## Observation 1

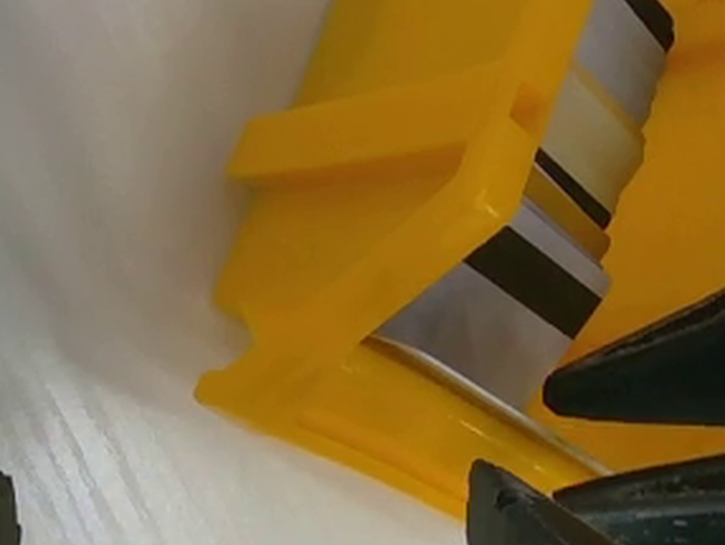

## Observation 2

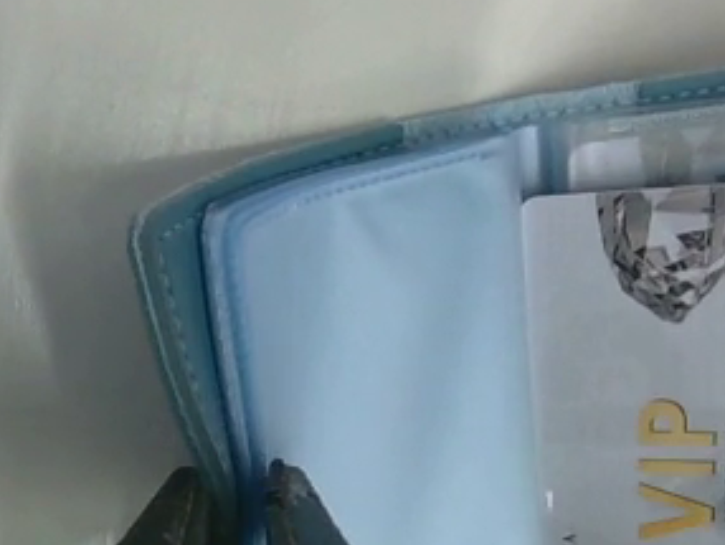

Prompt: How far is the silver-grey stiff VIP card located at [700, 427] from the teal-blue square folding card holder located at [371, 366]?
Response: 5.7 cm

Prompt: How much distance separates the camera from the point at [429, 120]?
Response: 16.3 cm

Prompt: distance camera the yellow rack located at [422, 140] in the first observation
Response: 17.0 cm

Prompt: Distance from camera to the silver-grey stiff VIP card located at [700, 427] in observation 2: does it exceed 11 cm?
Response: Yes

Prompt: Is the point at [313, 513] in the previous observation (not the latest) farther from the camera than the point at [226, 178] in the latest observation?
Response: Yes

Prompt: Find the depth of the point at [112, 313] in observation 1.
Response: 19.4 cm

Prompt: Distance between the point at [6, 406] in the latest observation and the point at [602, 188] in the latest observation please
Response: 10.3 cm

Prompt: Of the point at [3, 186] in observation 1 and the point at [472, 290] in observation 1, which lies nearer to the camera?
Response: The point at [3, 186] in observation 1

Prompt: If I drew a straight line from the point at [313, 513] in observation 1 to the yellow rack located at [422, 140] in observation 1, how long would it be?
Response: 10.1 cm

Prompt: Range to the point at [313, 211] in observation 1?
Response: 19.5 cm

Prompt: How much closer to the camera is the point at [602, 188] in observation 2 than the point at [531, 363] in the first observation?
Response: 8.4 cm

